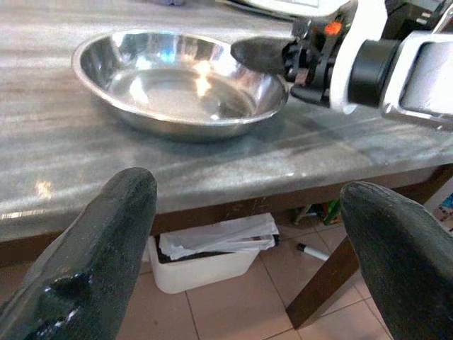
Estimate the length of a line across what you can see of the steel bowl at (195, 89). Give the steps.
Physical size ~ 14.2 cm
Opposite edges: (73, 67), (283, 105)
Size in pixels = sqrt((283 - 73)**2 + (105 - 67)**2) = 213 px
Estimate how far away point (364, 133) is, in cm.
23.4
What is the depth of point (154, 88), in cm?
23.3
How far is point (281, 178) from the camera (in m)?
0.191
